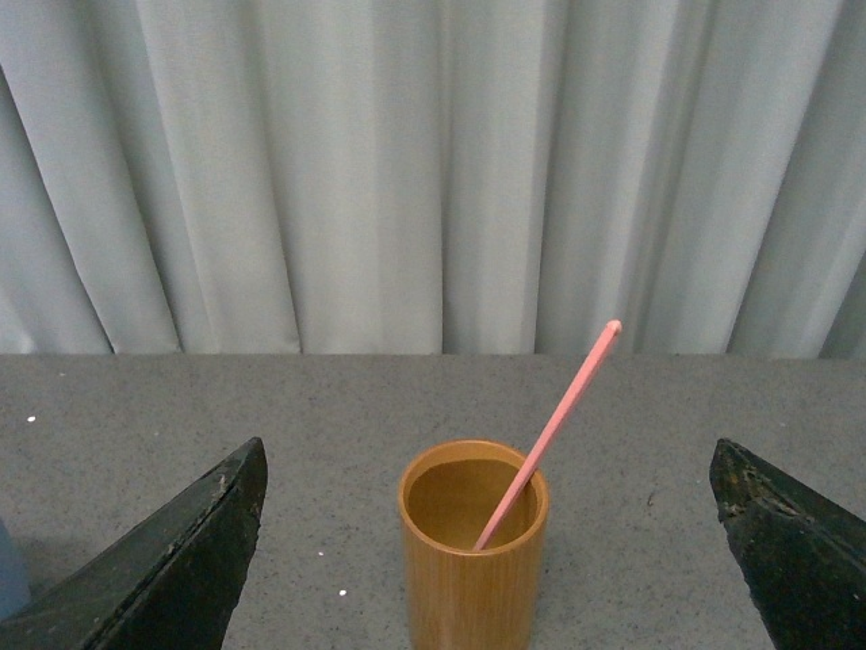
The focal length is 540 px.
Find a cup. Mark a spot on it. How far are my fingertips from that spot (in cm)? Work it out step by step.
Where the fingertips would meet: at (475, 452), depth ≈ 10.0 cm
Cup: at (470, 599), depth ≈ 27.8 cm
Ahead = object depth − fingertip depth = 27.8 − 10.0 = 17.8 cm
Right of the fingertips ≈ 1.1 cm
Down from the fingertips ≈ 11.7 cm
Straight-line distance = √(ahead² + right² + down²) = √(17.8² + 1.1² + 11.7²) = 21.3 cm
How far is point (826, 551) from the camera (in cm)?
7.4
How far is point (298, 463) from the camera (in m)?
0.484
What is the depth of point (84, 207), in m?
0.525
